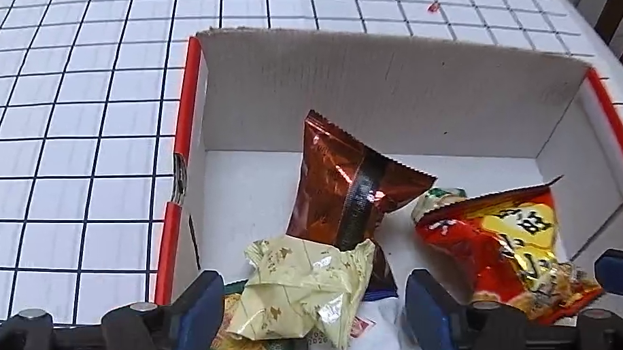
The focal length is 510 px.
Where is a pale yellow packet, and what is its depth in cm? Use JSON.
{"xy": [304, 285], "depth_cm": 25.6}
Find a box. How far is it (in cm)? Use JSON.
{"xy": [481, 116], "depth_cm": 36.8}
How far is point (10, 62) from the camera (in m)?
0.416
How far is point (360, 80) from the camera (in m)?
0.336
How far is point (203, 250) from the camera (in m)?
0.327
